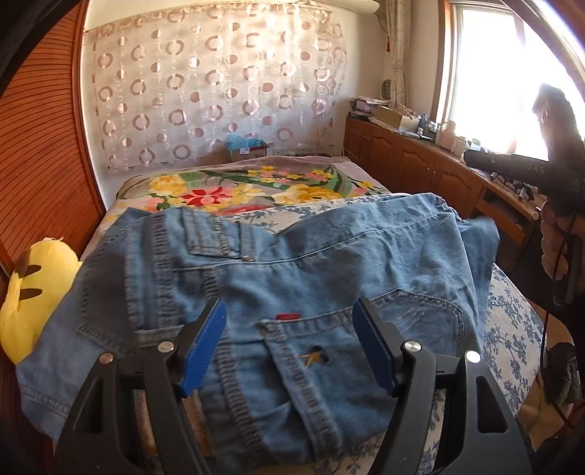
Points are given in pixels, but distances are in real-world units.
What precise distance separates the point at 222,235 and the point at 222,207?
0.73 meters

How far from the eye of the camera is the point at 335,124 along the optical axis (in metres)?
1.94

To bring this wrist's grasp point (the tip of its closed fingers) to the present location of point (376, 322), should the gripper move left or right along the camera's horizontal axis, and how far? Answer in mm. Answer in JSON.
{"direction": "right", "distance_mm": 37}

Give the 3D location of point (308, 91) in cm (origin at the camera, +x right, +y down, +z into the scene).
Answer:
(15.5, -133.6, 165.0)

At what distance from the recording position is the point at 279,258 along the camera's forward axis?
22.1 centimetres

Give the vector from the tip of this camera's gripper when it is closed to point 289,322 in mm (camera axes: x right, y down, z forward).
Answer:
(-1, 29, 42)

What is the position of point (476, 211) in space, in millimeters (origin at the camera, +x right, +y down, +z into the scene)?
(1117, -188, 1002)

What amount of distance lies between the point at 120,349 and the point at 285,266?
6.69 inches

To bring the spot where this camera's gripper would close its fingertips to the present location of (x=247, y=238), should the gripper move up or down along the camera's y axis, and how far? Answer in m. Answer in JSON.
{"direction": "up", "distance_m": 0.040}

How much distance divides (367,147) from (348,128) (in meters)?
0.34

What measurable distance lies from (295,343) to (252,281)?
2.43 inches

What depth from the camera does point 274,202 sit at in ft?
3.10

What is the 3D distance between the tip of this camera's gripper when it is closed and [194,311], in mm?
76

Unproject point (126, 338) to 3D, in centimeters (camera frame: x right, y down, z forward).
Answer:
(-13.0, 7.6, 13.1)

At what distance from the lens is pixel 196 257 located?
0.562 feet

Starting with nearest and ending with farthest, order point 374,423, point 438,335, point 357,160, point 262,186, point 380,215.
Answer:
point 374,423
point 438,335
point 380,215
point 262,186
point 357,160

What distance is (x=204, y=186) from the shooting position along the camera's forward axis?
1.04 m

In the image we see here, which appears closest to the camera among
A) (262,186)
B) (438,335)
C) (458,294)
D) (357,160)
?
(438,335)

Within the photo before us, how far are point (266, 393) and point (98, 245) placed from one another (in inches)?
9.18

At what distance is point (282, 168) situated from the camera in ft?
4.08

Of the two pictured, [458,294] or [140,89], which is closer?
[458,294]

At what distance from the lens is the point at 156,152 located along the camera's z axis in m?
1.55

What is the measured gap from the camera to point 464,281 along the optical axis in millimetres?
195

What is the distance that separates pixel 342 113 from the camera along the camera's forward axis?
190.6 centimetres

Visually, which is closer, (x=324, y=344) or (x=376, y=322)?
(x=376, y=322)

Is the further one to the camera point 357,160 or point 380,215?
point 357,160

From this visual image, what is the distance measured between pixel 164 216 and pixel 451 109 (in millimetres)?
2200
